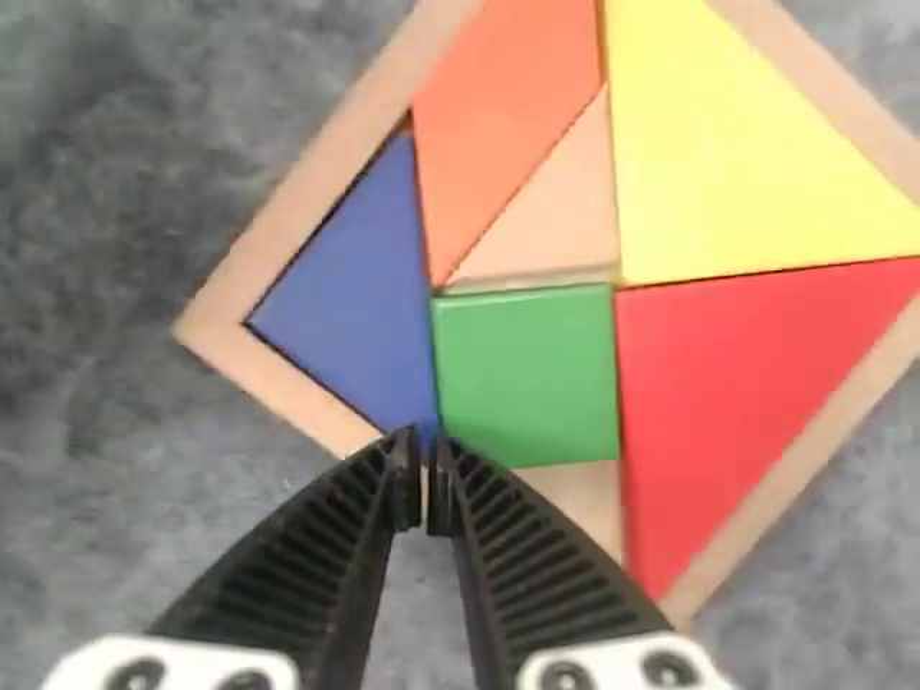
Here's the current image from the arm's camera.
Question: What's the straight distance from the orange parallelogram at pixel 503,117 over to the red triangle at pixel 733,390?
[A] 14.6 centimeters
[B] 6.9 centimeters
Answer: B

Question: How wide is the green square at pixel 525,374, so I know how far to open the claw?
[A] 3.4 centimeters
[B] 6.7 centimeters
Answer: A

